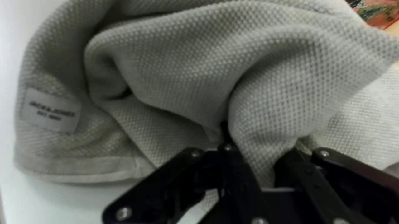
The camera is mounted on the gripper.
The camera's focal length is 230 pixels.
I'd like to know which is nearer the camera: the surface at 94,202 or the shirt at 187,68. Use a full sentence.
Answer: Of the shirt at 187,68 and the surface at 94,202, the one nearer the lens is the shirt at 187,68.
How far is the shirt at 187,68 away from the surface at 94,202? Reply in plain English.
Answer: Straight-line distance, the shirt at 187,68 to the surface at 94,202: 10.7 centimetres.
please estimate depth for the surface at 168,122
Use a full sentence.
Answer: The camera is separated from the surface at 168,122 by 17.0 centimetres.
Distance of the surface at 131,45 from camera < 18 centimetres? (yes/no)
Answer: yes
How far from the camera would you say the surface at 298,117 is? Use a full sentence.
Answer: From where the picture was taken, the surface at 298,117 is about 11.2 centimetres away.
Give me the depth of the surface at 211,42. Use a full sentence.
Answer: Seen from the camera, the surface at 211,42 lies at a depth of 11.3 centimetres.
